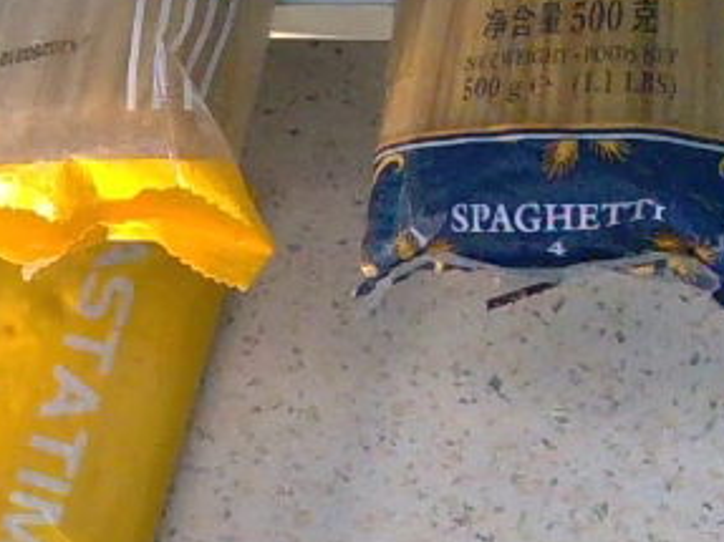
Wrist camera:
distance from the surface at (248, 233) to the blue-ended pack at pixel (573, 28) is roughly 78 millimeters
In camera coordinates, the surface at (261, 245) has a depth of 217 millimeters.
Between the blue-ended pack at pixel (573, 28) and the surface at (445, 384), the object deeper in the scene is the surface at (445, 384).
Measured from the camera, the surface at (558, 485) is 267 millimeters away.
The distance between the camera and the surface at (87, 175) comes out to 216 millimeters.
